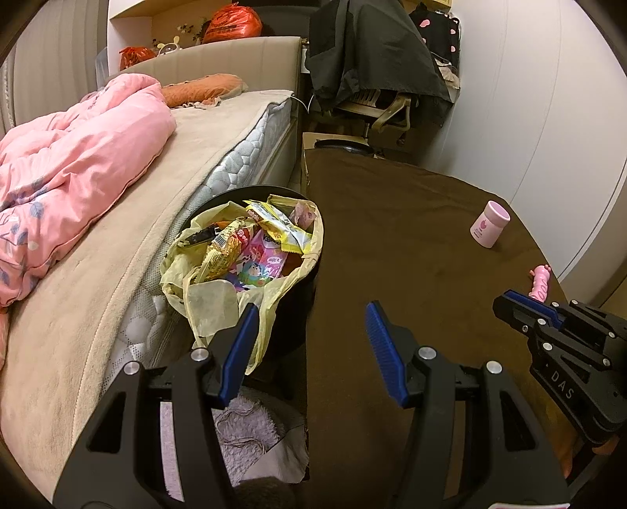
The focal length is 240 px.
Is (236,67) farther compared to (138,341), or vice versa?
(236,67)

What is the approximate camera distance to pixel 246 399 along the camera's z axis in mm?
262

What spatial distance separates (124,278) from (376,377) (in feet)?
0.949

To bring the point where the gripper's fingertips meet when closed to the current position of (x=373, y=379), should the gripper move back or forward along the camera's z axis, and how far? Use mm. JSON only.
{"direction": "forward", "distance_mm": 54}

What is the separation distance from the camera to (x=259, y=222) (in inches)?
12.51

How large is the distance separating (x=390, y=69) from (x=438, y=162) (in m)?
0.798

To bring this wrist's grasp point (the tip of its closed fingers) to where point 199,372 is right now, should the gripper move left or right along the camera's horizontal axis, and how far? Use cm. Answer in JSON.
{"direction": "left", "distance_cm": 3.6}

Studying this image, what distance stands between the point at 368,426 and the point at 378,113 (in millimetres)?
1194

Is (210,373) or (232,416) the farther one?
(232,416)

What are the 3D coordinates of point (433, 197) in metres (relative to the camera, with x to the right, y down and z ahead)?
(0.235, -0.100, 0.412)

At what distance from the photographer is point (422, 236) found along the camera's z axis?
32.3 cm

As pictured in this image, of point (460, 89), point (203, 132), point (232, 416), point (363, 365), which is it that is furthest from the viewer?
point (460, 89)

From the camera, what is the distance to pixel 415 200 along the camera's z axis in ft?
1.281

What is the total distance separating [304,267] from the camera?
25.2cm

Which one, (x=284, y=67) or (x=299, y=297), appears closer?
(x=299, y=297)

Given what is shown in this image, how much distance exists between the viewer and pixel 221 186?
1.376ft

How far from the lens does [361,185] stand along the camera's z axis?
1.291 feet

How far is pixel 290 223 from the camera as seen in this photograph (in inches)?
13.60

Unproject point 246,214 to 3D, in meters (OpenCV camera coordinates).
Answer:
(-0.108, -0.059, 0.389)

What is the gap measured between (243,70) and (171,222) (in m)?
1.186

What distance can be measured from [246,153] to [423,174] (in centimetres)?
40.1

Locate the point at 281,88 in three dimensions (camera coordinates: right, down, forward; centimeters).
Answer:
(-15.6, -87.0, 107.7)

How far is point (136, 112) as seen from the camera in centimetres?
35.1

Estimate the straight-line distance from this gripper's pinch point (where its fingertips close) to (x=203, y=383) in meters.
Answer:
0.076

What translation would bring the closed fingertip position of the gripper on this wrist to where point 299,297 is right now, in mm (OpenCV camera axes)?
(-12, 16, 125)

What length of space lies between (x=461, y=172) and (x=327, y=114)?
795 mm

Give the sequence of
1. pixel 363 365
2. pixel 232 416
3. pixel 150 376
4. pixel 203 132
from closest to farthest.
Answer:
pixel 150 376
pixel 363 365
pixel 232 416
pixel 203 132
